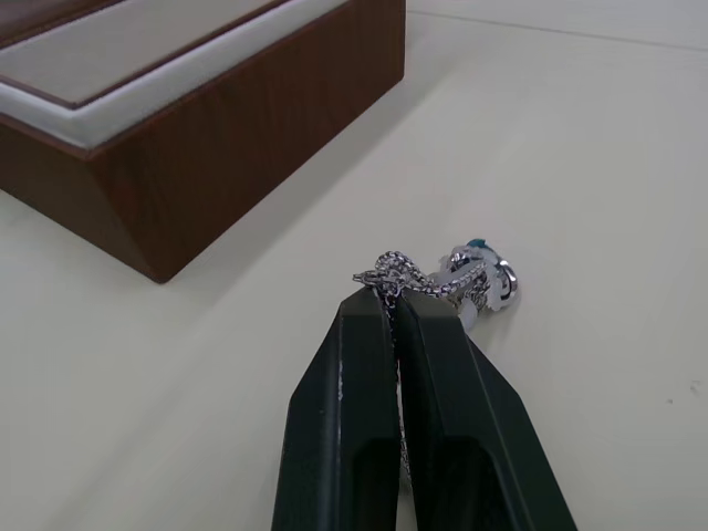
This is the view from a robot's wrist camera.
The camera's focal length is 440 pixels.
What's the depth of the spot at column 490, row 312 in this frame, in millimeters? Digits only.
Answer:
125
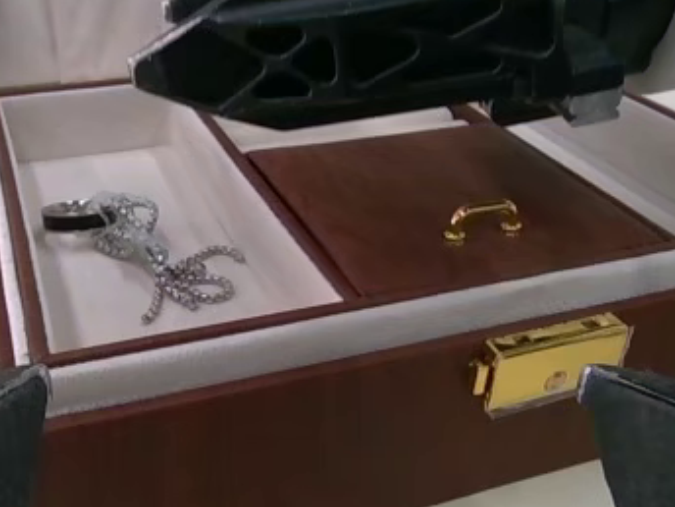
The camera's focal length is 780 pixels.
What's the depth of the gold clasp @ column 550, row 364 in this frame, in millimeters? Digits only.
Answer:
166
